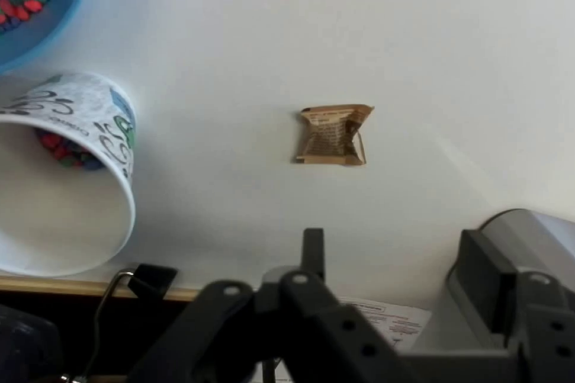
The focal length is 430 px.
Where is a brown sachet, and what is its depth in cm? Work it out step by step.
Position in the image: (330, 147)
Opposite edges: (333, 163), (335, 105)
Span in the image = sqrt((335 - 333)^2 + (163 - 105)^2) = 58 px
Actual span ≈ 4.6 cm
Distance = focal length * actual span / span in the image = 430 * 4.6 / 58 = 34.1 cm
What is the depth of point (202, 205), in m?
0.355
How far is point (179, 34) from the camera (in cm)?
27.9
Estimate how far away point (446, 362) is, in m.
0.093
